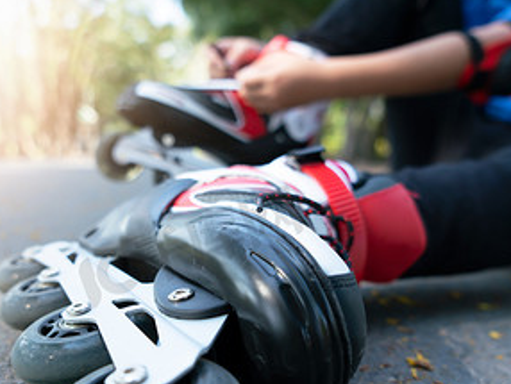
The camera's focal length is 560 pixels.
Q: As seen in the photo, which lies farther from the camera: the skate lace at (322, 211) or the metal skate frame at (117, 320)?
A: The skate lace
